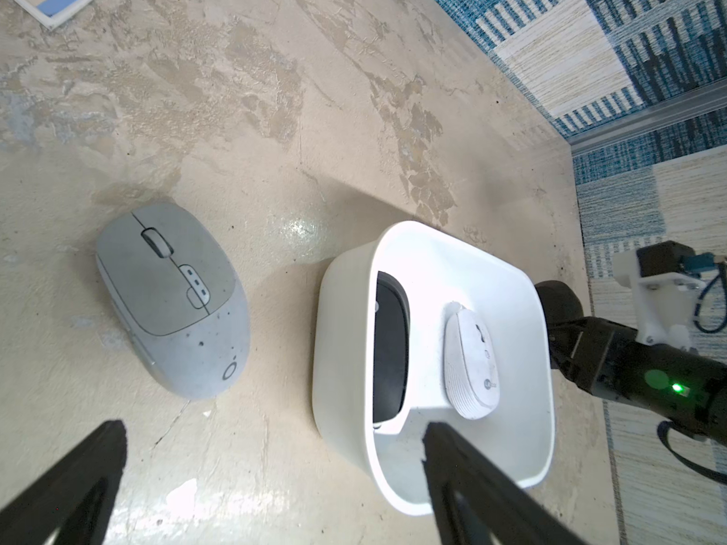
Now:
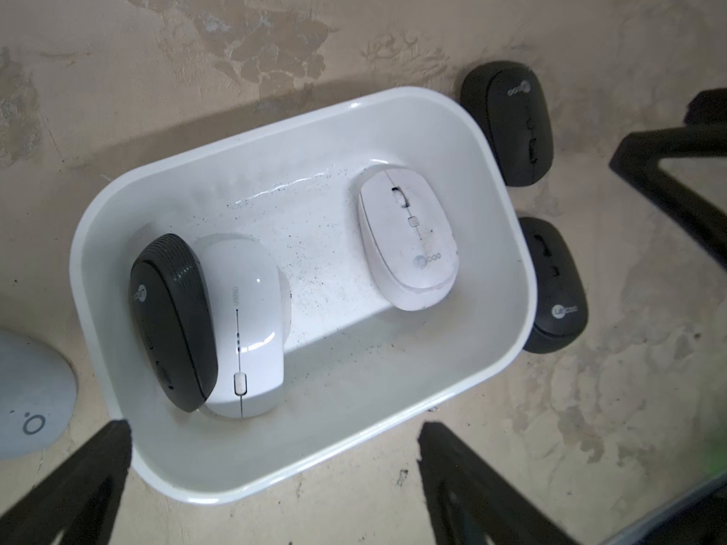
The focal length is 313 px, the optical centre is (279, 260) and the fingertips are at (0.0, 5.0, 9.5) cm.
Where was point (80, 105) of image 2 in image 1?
[324, 135]
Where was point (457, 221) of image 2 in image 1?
[503, 368]
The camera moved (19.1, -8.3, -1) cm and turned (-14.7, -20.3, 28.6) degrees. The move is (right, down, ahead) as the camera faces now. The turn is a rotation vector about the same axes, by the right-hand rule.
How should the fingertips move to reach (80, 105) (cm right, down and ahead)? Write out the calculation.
In image 1: (324, 135)
Lens distortion: small
Without the rotation = (324, 135) rotated by (14.7, 20.3, -28.6) degrees = (351, -26)
Disparity in x = 351 - 80 = 271 px
Pixels from centre = 351 - 279 = 72 px
Depth = (focal length * move right - pixels from centre * move ahead) / disparity = (313 * 19.1 - 72 * (-1)) / 271 = (5978.3 - (-72)) / 271 = 6050.3 / 271 = 22.3 cm
Right of the camera ≈ -14.1 cm
Down from the camera ≈ -10.3 cm
From the fingertips = (right, down, depth) - fingertips = (-14.1, -10.3, 22.3) - (0.0, 5.0, 9.5) = (-14.1, -15.3, 12.8) cm
Between the fingers? no
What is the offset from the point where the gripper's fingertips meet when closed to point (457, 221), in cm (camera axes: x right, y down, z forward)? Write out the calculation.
In image 1: (503, 368)
Lens distortion: small
Without the rotation = (503, 368) rotated by (14.7, 20.3, -28.6) degrees = (752, 108)
Disparity in x = 752 - 457 = 295 px
Pixels from centre = 752 - 279 = 473 px
Depth = (focal length * move right - pixels from centre * move ahead) / disparity = (313 * 19.1 - 473 * (-1)) / 295 = (5978.3 - (-473)) / 295 = 6451.3 / 295 = 21.9 cm
Right of the camera ≈ 12.5 cm
Down from the camera ≈ -2.5 cm
From the fingertips = (right, down, depth) - fingertips = (12.5, -2.5, 21.9) - (0.0, 5.0, 9.5) = (12.5, -7.5, 12.4) cm
Between the fingers? no
